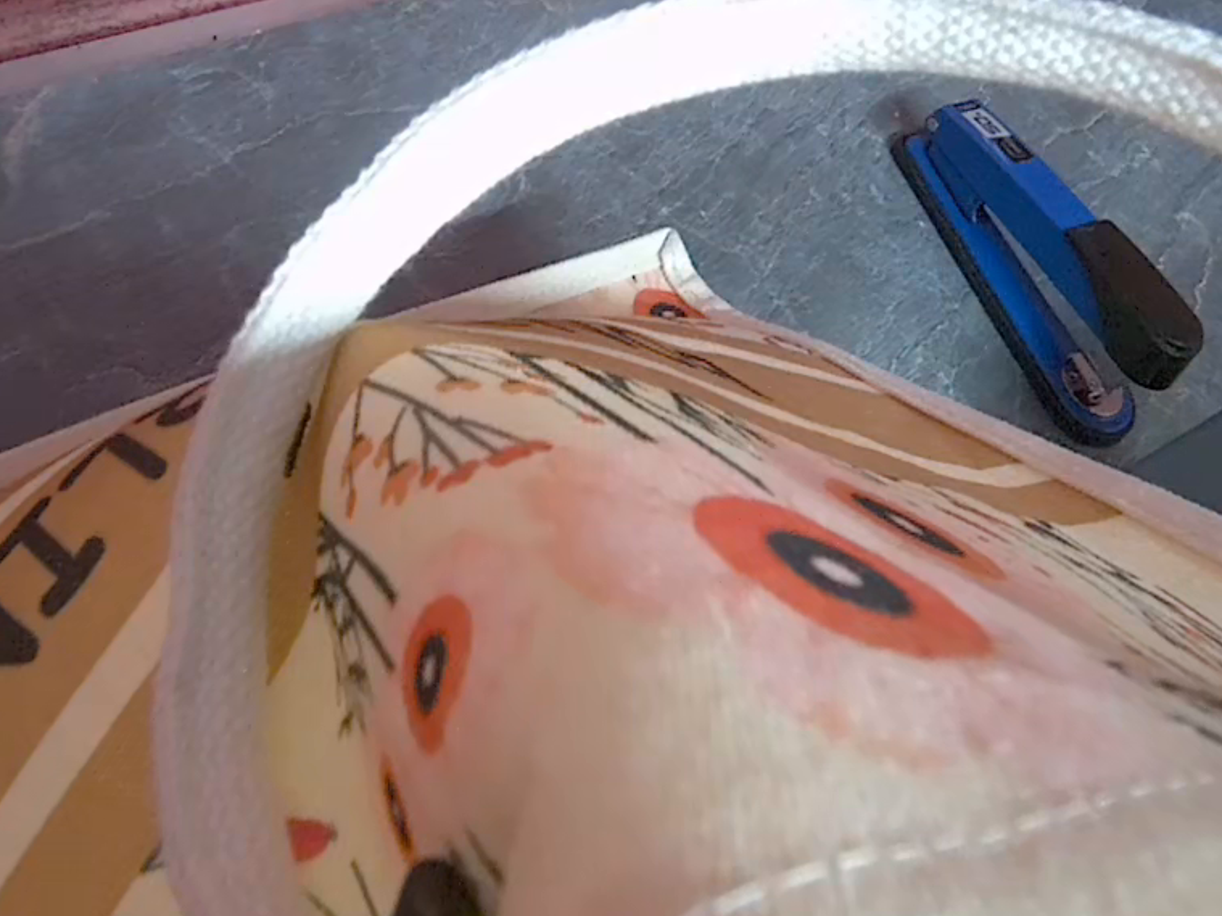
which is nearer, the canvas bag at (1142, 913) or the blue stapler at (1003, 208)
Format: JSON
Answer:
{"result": "canvas bag"}
